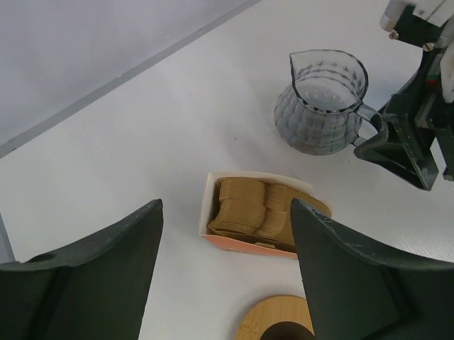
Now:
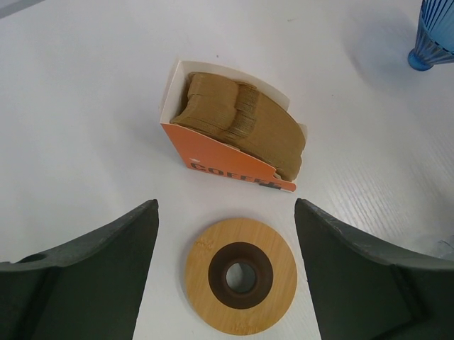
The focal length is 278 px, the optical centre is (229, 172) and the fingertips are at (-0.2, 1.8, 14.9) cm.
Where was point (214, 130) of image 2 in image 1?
[248, 230]
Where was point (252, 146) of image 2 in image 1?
[284, 236]
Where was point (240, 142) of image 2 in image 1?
[273, 236]
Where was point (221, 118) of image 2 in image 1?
[253, 217]
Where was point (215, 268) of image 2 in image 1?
out of view
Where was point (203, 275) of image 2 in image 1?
out of view
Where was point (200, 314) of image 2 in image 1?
out of view
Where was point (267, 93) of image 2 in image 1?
[291, 185]
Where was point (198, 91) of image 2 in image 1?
[228, 195]
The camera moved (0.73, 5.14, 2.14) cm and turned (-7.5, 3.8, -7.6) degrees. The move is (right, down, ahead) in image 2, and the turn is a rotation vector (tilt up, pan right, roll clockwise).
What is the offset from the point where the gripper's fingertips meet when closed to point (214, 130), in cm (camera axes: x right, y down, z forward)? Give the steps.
Match in image 1: (248, 230)
Lens distortion: small
Corrected for the turn = (248, 230) rotated by (7.5, -3.8, 7.6) degrees = (224, 194)
Shift in y = 194 - 130 = 64 px
Pixels from centre = 194 - 172 = 22 px
Depth = (focal length * move down - pixels from centre * move ahead) / shift = (278 * 5.14 - 22 * 2.14) / 64 = (1428.92 - 47.08) / 64 = 1381.84 / 64 = 21.6 cm
Right of the camera = (x - centre x) * depth / focal length = (214 - 229) * 21.6 / 278 = -1.2 cm
Down from the camera = (y - centre y) * depth / focal length = (130 - 172) * 21.6 / 278 = -3.3 cm
From the fingertips = (right, down, depth) - fingertips = (-1.2, -3.3, 21.6) - (-0.2, 1.8, 14.9) = (-1.0, -5.1, 6.7) cm
Between the fingers? no
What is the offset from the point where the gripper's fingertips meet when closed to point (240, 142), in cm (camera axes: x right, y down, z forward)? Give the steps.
Match in image 1: (273, 236)
Lens distortion: small
Corrected for the turn = (273, 236) rotated by (7.5, -3.8, 7.6) degrees = (247, 202)
Shift in y = 202 - 142 = 60 px
Pixels from centre = 202 - 172 = 30 px
Depth = (focal length * move down - pixels from centre * move ahead) / shift = (278 * 5.14 - 30 * 2.14) / 60 = (1428.92 - 64.2) / 60 = 1364.72 / 60 = 22.7 cm
Right of the camera = (x - centre x) * depth / focal length = (240 - 229) * 22.7 / 278 = 0.9 cm
Down from the camera = (y - centre y) * depth / focal length = (142 - 172) * 22.7 / 278 = -2.4 cm
From the fingertips = (right, down, depth) - fingertips = (0.9, -2.4, 22.7) - (-0.2, 1.8, 14.9) = (1.1, -4.2, 7.8) cm
Between the fingers? no
